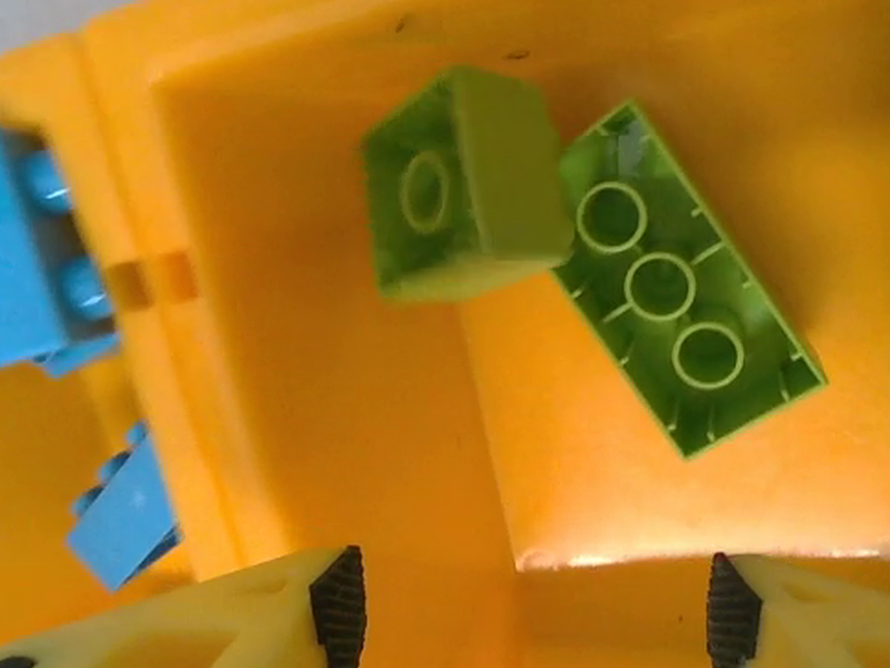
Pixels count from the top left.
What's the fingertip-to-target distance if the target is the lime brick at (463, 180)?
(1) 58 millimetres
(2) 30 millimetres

(1) 58 millimetres

